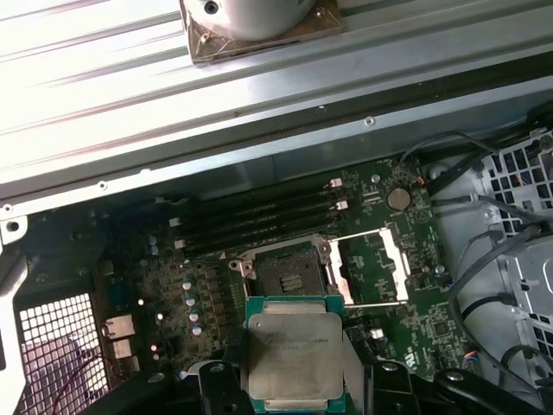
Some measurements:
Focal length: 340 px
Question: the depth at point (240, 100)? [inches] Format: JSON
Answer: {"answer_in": 13.8}

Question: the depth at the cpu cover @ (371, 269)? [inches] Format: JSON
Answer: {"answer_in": 12.3}

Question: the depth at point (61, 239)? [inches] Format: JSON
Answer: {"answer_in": 8.6}

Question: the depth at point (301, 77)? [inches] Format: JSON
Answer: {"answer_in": 13.8}

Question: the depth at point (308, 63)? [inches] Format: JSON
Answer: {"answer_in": 13.8}

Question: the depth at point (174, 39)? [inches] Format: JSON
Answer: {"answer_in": 14.2}

